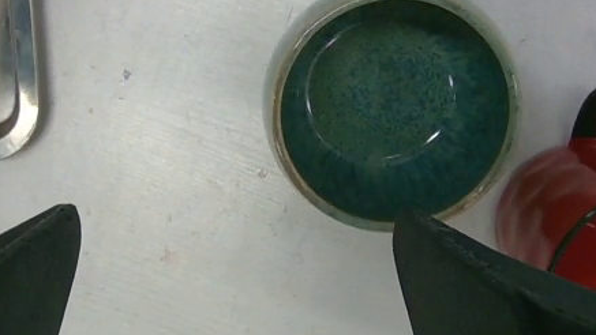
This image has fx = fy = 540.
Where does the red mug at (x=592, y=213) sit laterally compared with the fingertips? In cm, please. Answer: right by 12.8 cm
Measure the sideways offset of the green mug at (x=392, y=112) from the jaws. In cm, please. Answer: right by 7.6 cm
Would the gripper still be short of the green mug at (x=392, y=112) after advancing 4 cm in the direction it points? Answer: yep
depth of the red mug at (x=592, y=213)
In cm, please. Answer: about 19.3 cm
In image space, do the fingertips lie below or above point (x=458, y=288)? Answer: above
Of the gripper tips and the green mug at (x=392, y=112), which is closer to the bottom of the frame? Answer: the gripper tips
